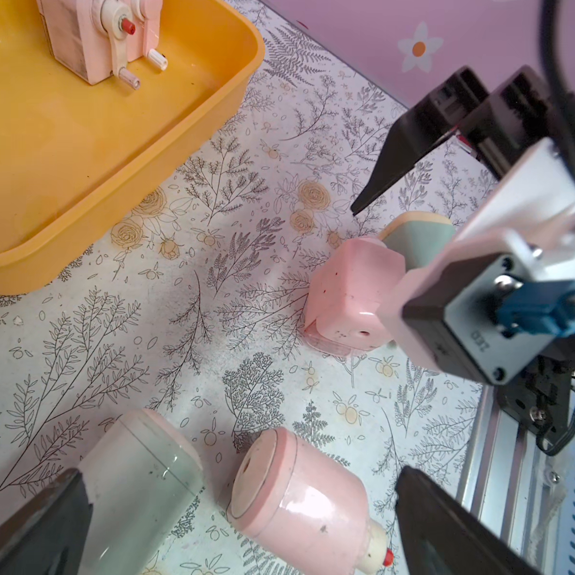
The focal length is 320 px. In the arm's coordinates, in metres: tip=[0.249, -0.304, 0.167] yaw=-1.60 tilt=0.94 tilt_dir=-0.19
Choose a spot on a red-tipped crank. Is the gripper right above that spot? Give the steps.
Red-tipped crank: at (295, 496)
Spot straight below the gripper: (201, 468)
Offset right in the picture ≈ 0.037 m
Offset up in the picture ≈ -0.010 m
Picture right, in the arm's axes = (cos(yaw), sin(yaw)) = (cos(-1.60), sin(-1.60)) = (-0.029, -1.000)
Picture up, in the arm's axes = (-sin(yaw), cos(yaw)) = (1.000, -0.029)
Move = offset right × picture right + offset up × picture up = 0.037 × (-0.029, -1.000) + (-0.010) × (1.000, -0.029) = (-0.011, -0.037) m
Goal = tip + move = (0.249, -0.304) + (-0.011, -0.037) = (0.238, -0.341) m
Length of the move = √((-0.011)² + (-0.037)²) = 0.039 m
Lined up (within 0.02 m)? 0.039 ≥ 0.02, so no
